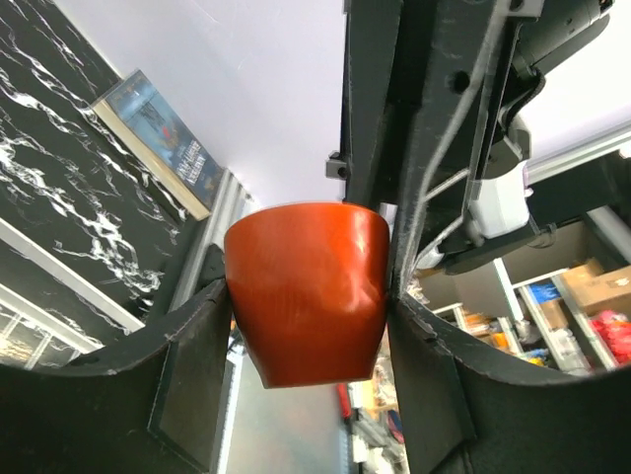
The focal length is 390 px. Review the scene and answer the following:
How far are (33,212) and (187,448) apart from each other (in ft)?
1.233

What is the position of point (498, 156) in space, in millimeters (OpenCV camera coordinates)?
(129, -60, 273)

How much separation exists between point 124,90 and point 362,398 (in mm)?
780

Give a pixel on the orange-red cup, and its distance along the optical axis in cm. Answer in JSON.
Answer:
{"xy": [311, 296], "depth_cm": 11.8}

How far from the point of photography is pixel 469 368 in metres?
0.071

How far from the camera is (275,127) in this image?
2.306 feet

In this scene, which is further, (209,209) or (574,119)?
(574,119)

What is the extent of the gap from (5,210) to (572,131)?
87.6 cm

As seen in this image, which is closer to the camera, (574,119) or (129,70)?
(129,70)

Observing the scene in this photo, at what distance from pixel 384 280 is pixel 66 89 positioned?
51.1cm

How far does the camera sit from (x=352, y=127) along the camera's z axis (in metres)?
0.138

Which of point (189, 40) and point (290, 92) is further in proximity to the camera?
point (290, 92)

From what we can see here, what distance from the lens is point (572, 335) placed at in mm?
3451

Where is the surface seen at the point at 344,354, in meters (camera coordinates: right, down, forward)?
(0.009, 0.035, 0.120)

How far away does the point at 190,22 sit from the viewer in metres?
0.582

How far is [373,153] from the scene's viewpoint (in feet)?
0.455

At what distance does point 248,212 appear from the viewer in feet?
2.540

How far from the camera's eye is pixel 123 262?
1.468 ft
